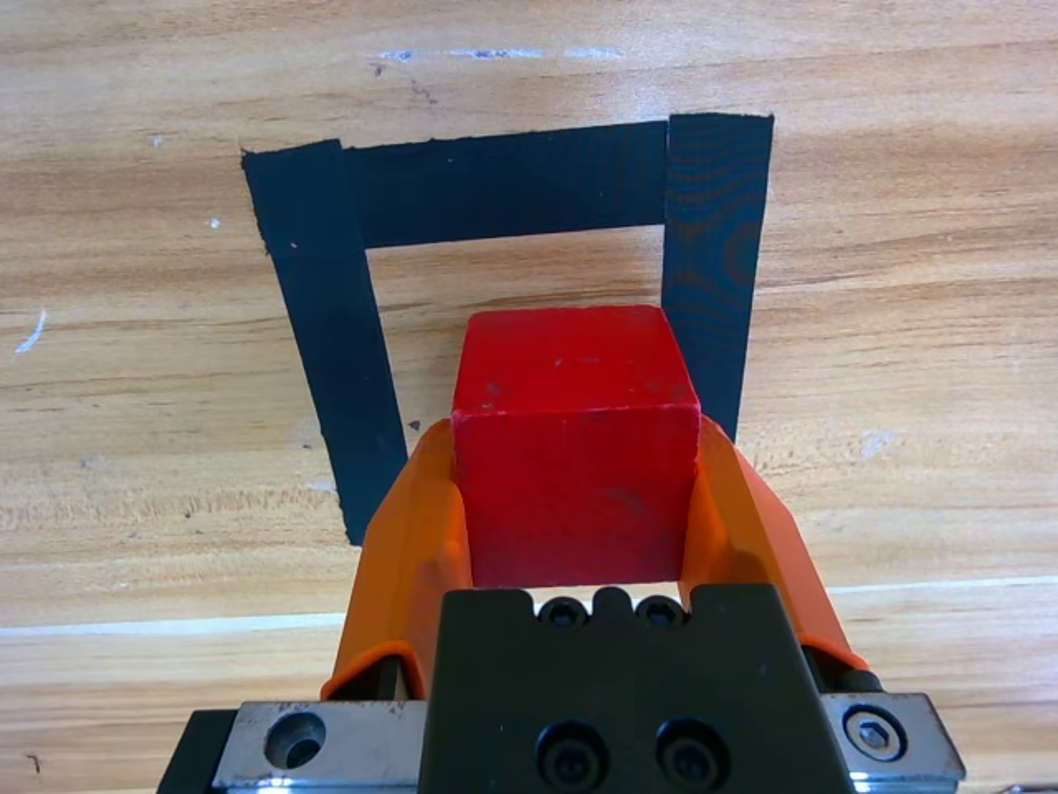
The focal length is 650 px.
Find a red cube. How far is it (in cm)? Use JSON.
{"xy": [574, 412], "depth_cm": 10.3}
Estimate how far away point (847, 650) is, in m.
0.083
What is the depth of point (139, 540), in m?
0.178
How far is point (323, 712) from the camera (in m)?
0.075
